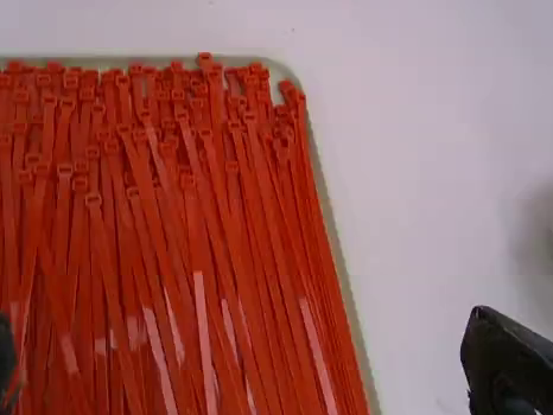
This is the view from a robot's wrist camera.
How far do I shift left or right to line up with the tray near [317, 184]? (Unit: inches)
Right 2.2 inches
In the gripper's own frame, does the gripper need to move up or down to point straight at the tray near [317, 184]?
Down
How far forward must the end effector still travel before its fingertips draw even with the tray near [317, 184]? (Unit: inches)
8.5 inches
